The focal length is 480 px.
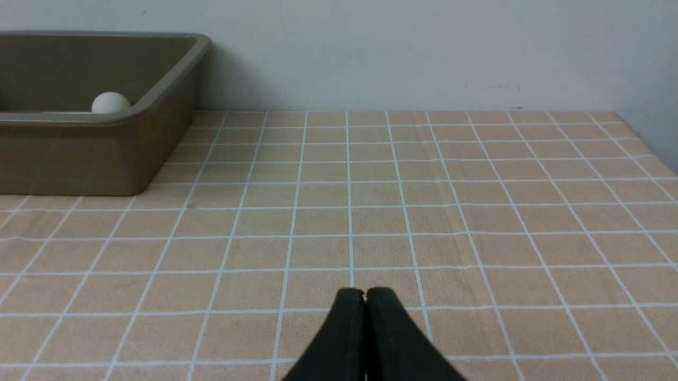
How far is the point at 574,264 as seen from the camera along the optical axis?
0.38 metres

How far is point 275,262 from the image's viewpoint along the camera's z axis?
369mm

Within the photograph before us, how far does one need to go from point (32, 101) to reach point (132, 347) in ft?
1.35

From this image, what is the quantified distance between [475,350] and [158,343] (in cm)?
20.1

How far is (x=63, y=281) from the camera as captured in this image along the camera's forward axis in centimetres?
34.8

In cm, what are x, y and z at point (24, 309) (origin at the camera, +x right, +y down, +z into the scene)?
(-21.4, 7.8, 32.6)

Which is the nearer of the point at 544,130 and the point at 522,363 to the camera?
the point at 522,363

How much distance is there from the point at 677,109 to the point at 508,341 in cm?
47.6

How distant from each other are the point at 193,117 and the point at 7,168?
21.0cm

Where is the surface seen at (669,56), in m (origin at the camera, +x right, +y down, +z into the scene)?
(0.390, -0.163, 0.567)

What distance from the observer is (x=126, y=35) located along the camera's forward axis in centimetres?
52.6

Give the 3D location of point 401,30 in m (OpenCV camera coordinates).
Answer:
(0.070, -0.186, 0.544)

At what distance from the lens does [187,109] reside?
0.53 metres

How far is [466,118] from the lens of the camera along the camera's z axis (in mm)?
584

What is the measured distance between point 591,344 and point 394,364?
29.0 cm

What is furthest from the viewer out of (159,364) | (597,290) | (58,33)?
(58,33)

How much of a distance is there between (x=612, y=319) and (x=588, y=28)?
36.2 centimetres

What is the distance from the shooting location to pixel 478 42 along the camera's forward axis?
55.5 cm

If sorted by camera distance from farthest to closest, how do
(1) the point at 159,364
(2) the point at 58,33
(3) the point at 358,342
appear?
1. (2) the point at 58,33
2. (1) the point at 159,364
3. (3) the point at 358,342

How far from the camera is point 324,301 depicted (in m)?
0.34

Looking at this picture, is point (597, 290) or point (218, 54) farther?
point (218, 54)

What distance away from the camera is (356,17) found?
53.6cm

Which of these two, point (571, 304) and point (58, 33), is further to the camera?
point (58, 33)
